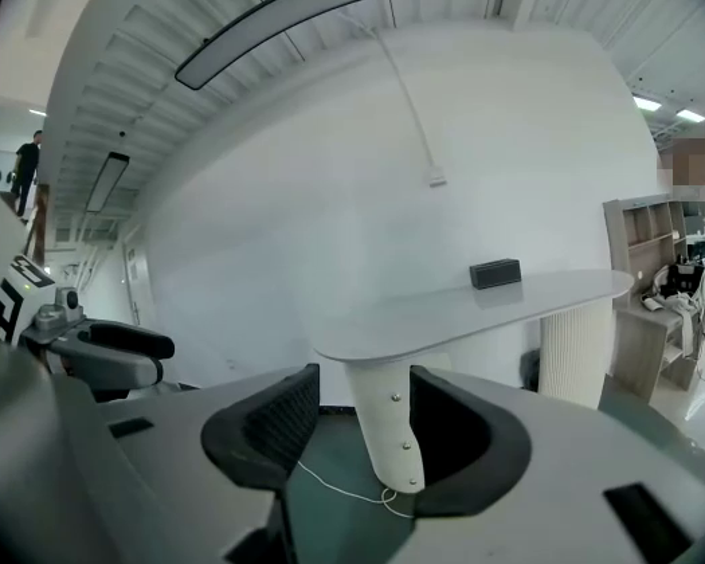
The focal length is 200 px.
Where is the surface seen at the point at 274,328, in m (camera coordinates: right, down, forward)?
(-0.527, 0.319, 1.323)

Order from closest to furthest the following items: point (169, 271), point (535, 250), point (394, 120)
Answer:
point (535, 250) < point (394, 120) < point (169, 271)

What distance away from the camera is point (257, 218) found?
4.153 feet

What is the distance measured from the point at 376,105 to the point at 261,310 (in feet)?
4.997

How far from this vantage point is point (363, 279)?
110.6 centimetres

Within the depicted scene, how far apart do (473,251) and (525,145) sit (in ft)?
2.282

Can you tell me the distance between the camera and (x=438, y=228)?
37.83 inches

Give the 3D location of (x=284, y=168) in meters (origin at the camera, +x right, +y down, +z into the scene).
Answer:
(-0.452, -0.733, 1.168)

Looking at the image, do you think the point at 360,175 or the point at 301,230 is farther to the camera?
the point at 301,230

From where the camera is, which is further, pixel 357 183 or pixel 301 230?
pixel 301 230

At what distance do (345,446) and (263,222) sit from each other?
152.3 centimetres

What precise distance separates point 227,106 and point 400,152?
166.5cm

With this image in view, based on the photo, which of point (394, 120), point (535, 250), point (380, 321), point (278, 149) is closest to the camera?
point (380, 321)

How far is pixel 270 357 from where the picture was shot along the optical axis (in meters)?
1.371

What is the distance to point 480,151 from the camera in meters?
0.838

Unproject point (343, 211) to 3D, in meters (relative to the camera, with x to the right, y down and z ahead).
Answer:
(-0.054, -0.395, 1.091)

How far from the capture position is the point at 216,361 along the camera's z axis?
1.576 metres

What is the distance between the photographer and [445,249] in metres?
0.965

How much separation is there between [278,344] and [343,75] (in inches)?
74.61

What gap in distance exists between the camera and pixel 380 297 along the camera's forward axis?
108.9 cm

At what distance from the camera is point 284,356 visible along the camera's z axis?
1.332 metres

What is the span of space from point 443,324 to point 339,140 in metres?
1.138

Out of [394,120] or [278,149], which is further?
[278,149]
